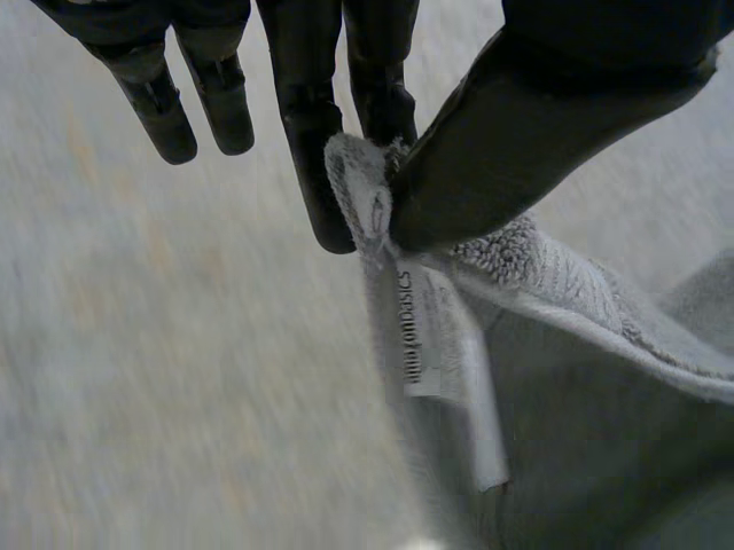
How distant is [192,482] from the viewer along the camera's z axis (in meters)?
0.49

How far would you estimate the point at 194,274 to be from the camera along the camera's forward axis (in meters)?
0.54

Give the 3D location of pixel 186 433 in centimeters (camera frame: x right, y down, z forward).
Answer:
(-20.4, 17.4, 50.3)

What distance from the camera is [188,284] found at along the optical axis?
0.53 metres

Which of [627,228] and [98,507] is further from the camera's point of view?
[627,228]

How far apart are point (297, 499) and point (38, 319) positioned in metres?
0.35

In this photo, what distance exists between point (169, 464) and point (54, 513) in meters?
0.11

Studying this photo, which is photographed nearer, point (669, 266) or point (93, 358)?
point (93, 358)

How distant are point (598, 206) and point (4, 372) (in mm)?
834

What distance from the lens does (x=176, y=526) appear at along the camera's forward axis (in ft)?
1.58

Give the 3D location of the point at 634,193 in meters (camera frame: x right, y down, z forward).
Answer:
(0.457, -0.147, 0.766)

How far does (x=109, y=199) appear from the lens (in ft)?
1.73

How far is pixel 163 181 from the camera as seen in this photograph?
0.55 m

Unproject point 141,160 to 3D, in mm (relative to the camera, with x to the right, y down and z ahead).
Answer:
(-276, -144, 546)

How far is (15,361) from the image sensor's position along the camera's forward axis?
1.546ft

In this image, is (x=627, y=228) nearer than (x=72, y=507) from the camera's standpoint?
No

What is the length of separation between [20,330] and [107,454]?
0.532ft

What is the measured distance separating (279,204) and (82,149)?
238 millimetres

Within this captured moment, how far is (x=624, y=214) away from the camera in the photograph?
750 millimetres

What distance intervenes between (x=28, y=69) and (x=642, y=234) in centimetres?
91.2

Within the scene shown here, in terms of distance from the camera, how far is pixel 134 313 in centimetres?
51.1
